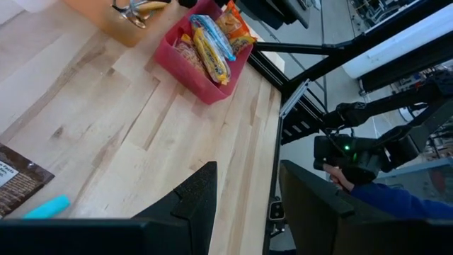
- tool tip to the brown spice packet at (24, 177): 0.328 metres.
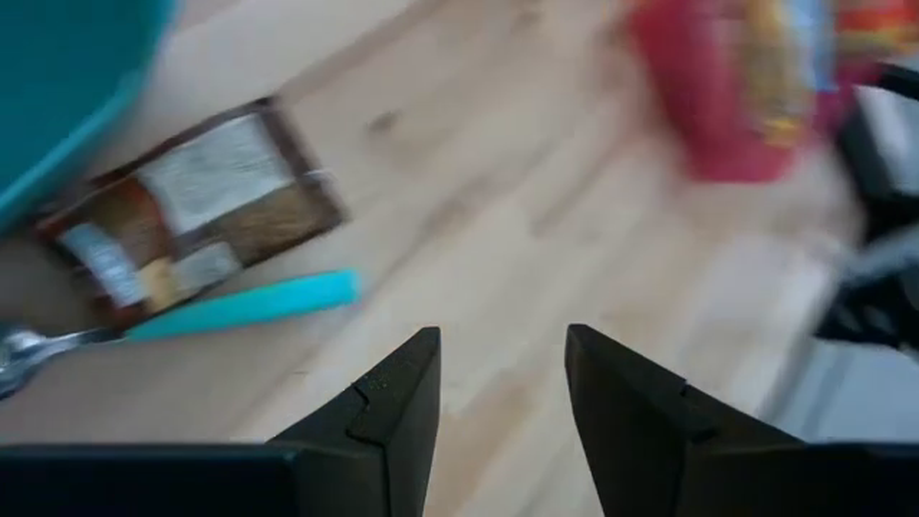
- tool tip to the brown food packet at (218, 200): 0.181 metres.
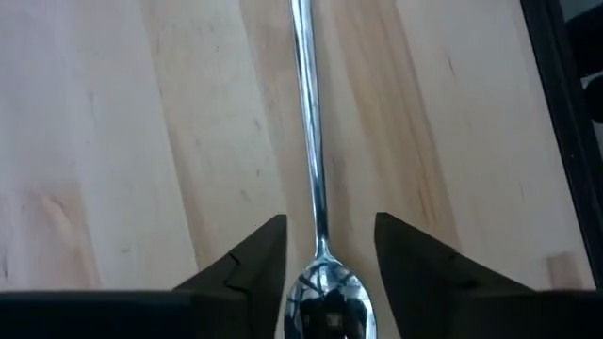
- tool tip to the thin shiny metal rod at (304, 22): 0.099 metres.
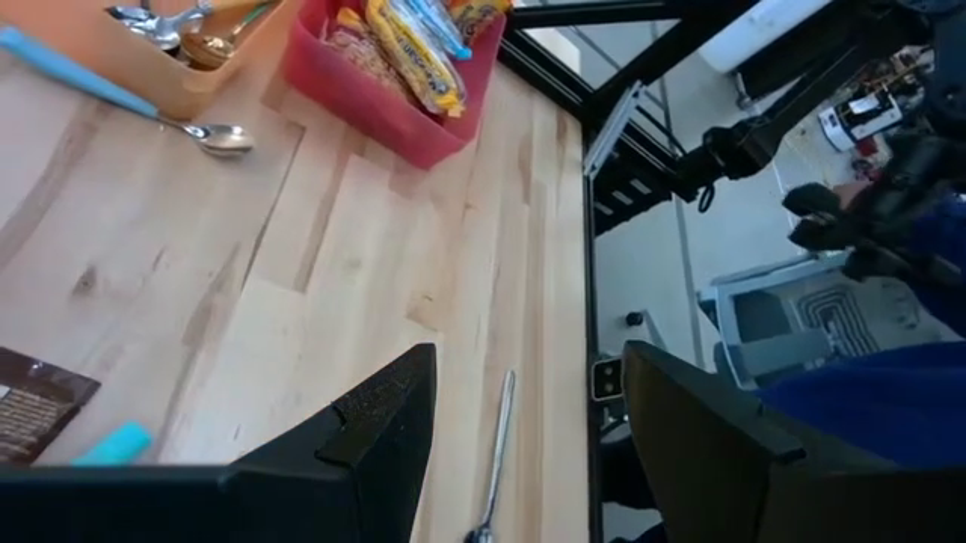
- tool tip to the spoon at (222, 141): 0.370 metres.
